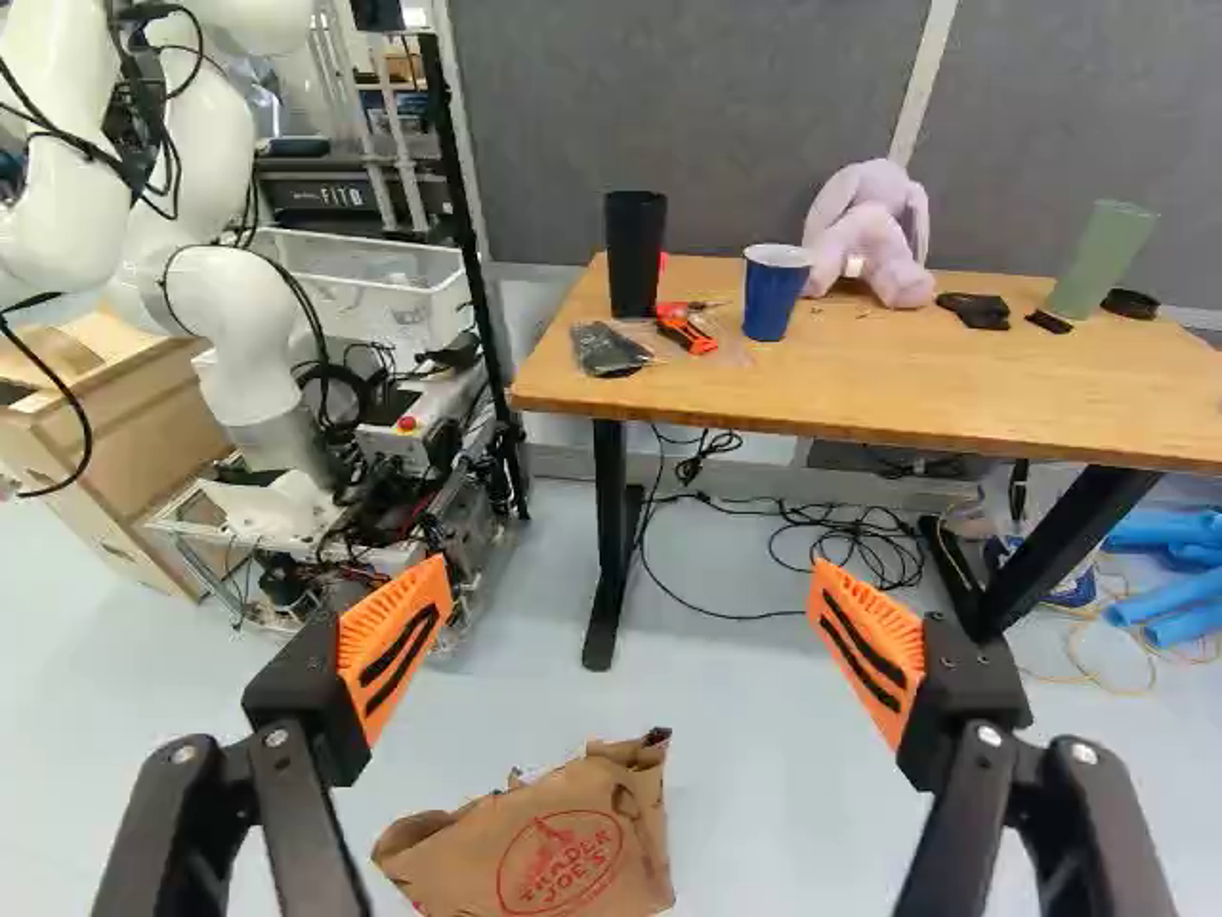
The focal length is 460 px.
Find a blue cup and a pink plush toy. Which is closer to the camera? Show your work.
Blue cup: pixel (774, 295), depth ≈ 61.4 cm
Pink plush toy: pixel (869, 235), depth ≈ 72.2 cm
Depths: 61.4 < 72.2
Closer: blue cup
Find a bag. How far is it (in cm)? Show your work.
Pixel: (562, 841)
Edges: (383, 829), (664, 822)
Size in the image = √((664 - 383)² + (829 - 822)²) = 281 px
Actual size ≈ 35.2 cm
Distance from the camera = focal length · actual size / size in the image = 460 · 35.2 / 281 = 57.6 cm
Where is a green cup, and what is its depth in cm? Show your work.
Pixel: (1102, 256)
Edges: (1078, 250), (1124, 274)
Size in the image = √((1124 - 1078)² + (274 - 250)²) = 52 px
Actual size ≈ 7.5 cm
Distance from the camera = focal length · actual size / size in the image = 460 · 7.5 / 52 = 66.3 cm
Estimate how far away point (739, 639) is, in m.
1.035
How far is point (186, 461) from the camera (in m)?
0.981
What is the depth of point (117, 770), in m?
0.796
